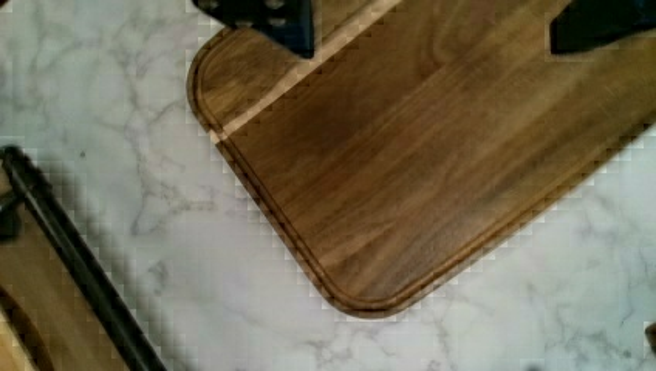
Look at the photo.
Could you check if the point at [618, 229] is closer to the camera than 90 centimeters? Answer: yes
What's the depth to the point at [324, 155], in centimeters? Round it. Leave out the unit. Answer: 44
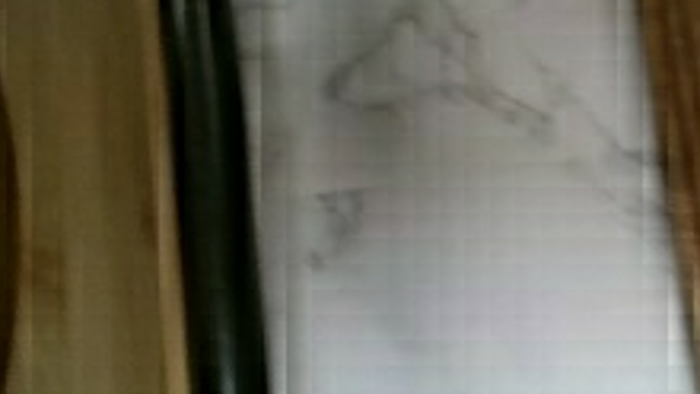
Could you check if the point at [291, 373] is closer to the camera than 20 centimeters? Answer: no
What's the depth to the point at [370, 312], in centimeters? Round it. Leave out the unit. Answer: 35
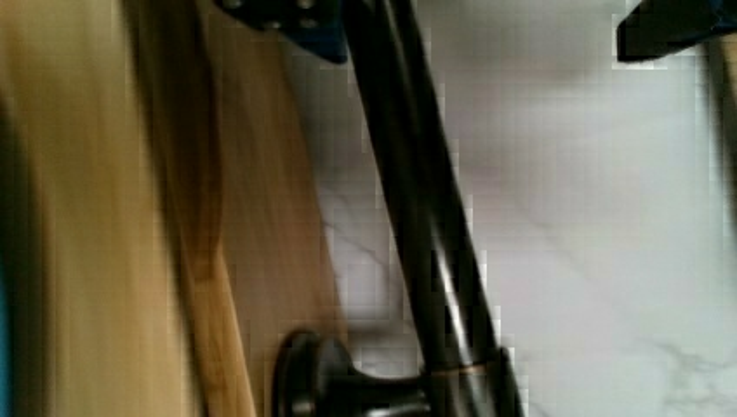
Could you check if the point at [39, 258] is closer to the camera than 6 centimeters? Answer: no
What's the depth to the point at [65, 292], in centimeters? Round it. Leave out the unit. Answer: 12
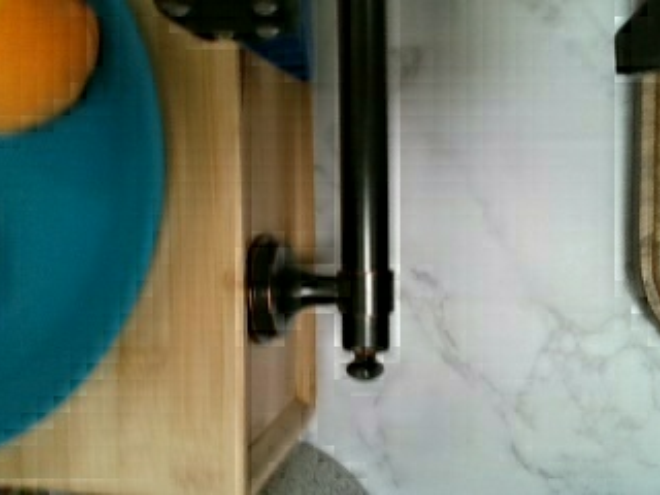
Could you check if the point at [318, 46] is closer to the camera than 60 centimeters? Answer: yes
What's the depth to the point at [524, 448], in centimeters? Round it. Leave out the unit. Answer: 35
